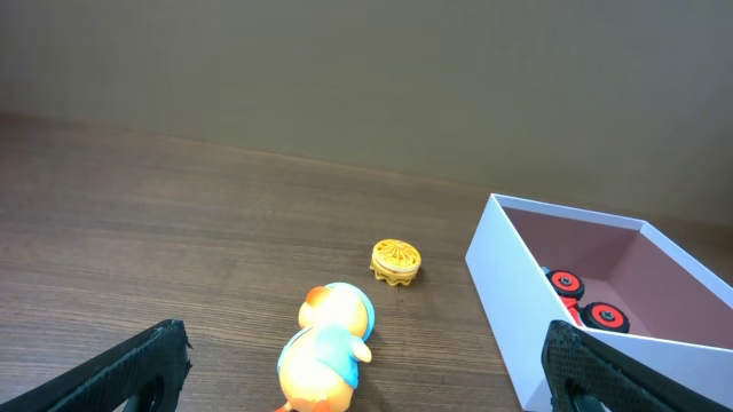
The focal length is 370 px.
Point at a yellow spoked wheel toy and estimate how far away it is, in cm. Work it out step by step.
Location: (395, 256)
Endpoints: (372, 255), (417, 270)
Apparent size = √((417 − 372)² + (270 − 255)²) = 47 px
True size ≈ 4.7 cm
Depth = focal length × true size / apparent size = 370 × 4.7 / 47 = 37.0 cm
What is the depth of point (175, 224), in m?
0.400
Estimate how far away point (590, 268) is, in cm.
44.9
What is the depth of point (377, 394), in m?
0.272
